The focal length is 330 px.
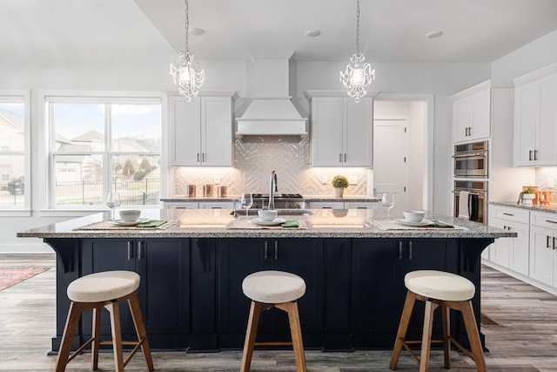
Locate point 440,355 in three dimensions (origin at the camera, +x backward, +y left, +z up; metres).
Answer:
(-2.28, -1.12, -1.17)

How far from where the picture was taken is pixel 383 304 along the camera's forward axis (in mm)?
2307

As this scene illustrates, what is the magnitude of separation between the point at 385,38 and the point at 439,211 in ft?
9.12

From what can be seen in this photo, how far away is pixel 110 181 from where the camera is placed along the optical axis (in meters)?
5.31

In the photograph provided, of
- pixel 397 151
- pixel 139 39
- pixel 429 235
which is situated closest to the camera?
pixel 429 235

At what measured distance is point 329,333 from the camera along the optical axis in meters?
2.32

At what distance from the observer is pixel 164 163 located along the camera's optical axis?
514cm

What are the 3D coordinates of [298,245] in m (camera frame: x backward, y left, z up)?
(-2.28, -0.14, -0.41)

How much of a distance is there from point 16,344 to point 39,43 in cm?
413

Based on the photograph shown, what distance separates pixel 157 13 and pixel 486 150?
434 cm

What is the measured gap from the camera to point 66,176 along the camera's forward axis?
5297mm

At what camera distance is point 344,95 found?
4859mm

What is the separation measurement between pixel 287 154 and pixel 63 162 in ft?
11.8

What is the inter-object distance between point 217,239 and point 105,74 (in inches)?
164

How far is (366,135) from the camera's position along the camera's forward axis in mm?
4902

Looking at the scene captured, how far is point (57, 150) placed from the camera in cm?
527

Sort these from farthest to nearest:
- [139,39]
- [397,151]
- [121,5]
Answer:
[397,151]
[139,39]
[121,5]

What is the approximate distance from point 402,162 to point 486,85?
8.31 feet

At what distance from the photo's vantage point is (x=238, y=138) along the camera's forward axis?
5.15 meters

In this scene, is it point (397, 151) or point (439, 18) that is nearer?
point (439, 18)

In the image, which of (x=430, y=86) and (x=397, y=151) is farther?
(x=397, y=151)

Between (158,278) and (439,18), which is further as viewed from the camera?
(439,18)

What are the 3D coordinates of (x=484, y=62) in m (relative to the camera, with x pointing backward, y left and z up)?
(-5.21, -3.24, 1.95)
